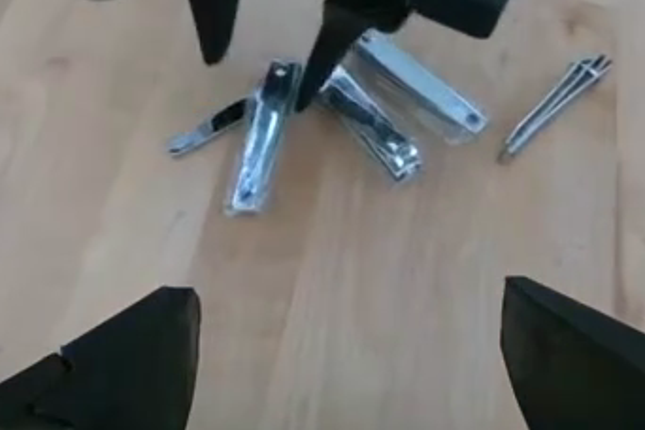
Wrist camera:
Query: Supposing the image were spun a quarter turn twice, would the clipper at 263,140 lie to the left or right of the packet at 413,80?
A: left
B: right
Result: B
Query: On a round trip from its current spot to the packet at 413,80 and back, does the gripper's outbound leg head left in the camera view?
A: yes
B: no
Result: B
